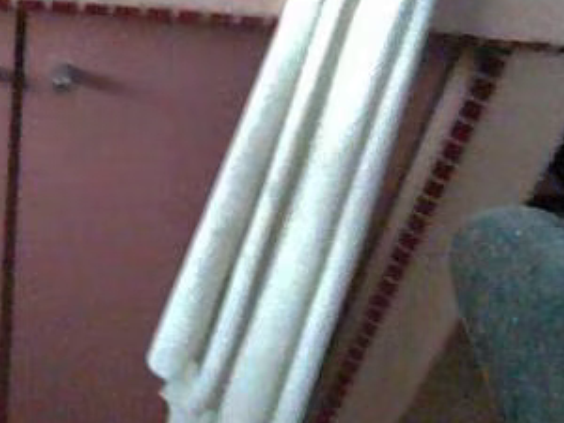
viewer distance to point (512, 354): 0.09 metres
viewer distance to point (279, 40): 0.46 metres
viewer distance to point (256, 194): 0.52 metres
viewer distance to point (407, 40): 0.45 metres
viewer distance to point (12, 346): 0.70 metres
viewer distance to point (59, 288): 0.66 metres
